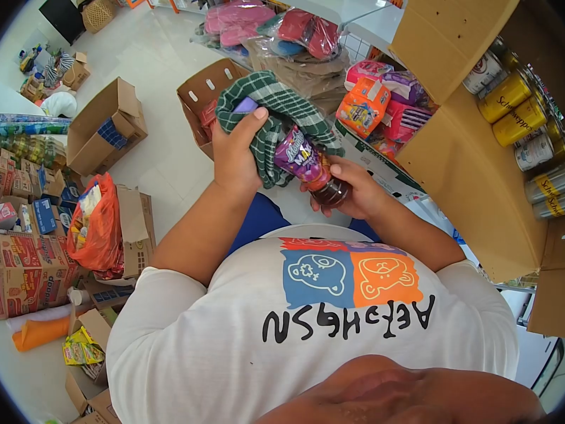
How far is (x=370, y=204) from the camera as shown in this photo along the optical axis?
307 mm

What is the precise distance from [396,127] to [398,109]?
41mm

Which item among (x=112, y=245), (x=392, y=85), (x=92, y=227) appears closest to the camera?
(x=392, y=85)

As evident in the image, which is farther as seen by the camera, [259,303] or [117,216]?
[117,216]

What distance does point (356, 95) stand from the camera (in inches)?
14.40

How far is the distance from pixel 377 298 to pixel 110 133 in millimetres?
1504

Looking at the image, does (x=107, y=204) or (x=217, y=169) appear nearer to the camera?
(x=217, y=169)

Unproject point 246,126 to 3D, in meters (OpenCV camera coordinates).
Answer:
(-0.037, -0.087, 0.208)

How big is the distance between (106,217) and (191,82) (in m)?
0.722

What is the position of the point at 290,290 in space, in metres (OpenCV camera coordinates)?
(0.007, 0.074, 0.197)

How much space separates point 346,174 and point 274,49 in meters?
0.542

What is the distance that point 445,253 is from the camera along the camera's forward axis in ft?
0.978

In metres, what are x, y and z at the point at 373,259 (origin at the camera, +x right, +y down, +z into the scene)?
(0.102, 0.053, 0.225)

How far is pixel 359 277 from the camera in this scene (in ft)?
0.687

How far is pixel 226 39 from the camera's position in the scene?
2.227ft

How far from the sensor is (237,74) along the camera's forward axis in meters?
0.852

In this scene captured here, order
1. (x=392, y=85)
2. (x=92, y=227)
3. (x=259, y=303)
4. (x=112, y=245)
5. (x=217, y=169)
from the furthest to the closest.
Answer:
(x=112, y=245)
(x=92, y=227)
(x=392, y=85)
(x=217, y=169)
(x=259, y=303)

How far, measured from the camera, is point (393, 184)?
1.664 ft

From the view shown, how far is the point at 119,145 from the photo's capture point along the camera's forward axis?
105.0cm

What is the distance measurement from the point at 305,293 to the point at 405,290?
10.5cm

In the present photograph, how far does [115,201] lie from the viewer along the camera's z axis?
79.2 cm

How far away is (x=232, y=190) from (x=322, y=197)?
0.124 metres
